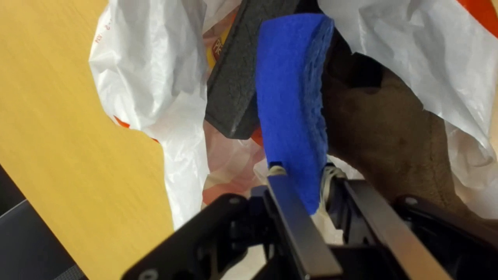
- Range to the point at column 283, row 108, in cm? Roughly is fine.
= 15
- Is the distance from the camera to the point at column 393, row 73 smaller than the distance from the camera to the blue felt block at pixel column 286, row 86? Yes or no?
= no
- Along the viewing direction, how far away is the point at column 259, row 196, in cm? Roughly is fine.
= 13
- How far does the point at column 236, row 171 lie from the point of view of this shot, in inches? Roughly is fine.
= 14
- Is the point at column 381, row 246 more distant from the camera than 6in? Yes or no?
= no
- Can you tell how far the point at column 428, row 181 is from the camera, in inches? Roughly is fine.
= 6
